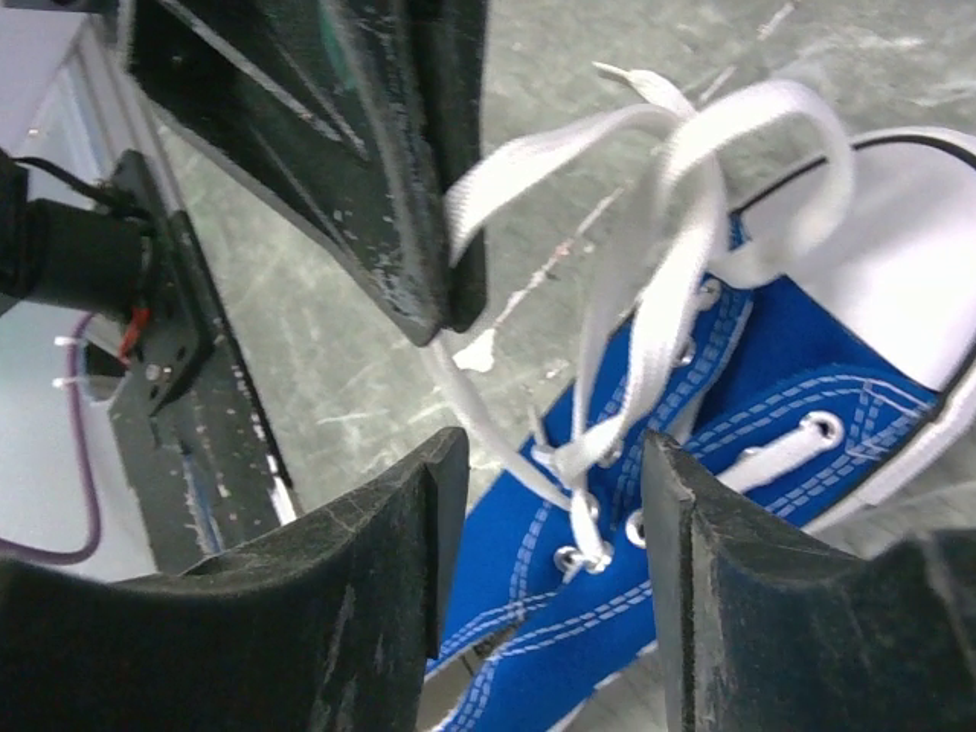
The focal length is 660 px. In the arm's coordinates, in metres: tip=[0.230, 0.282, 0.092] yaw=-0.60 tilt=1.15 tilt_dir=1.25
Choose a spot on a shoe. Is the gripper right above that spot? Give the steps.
Shoe: at (812, 349)
Spot straight below the gripper: (602, 451)
Offset right in the image ≈ 0.049 m
Offset up in the image ≈ 0.024 m
Image right, in the arm's axes = (cos(yaw), sin(yaw)) = (cos(-0.60), sin(-0.60)) = (0.825, -0.565)
Image up, in the arm's axes = (-sin(yaw), cos(yaw)) = (0.565, 0.825)
Move = offset right × image right + offset up × image up = 0.049 × (0.825, -0.565) + 0.024 × (0.565, 0.825) = (0.054, -0.008) m
Target = tip + move = (0.230, 0.282) + (0.054, -0.008) = (0.284, 0.274) m
Distance to move = √(0.054² + (-0.008)²) = 0.055 m
Lined up (within 0.02 m)? 0.055 ≥ 0.02, so no
